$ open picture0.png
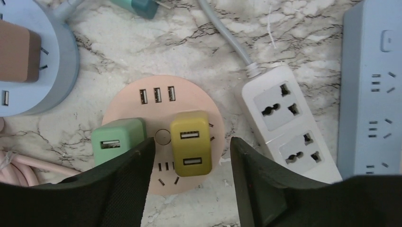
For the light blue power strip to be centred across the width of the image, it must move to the left.
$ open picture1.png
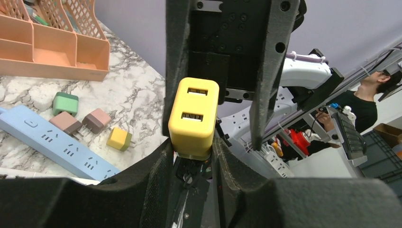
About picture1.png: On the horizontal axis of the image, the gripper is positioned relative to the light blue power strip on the right.
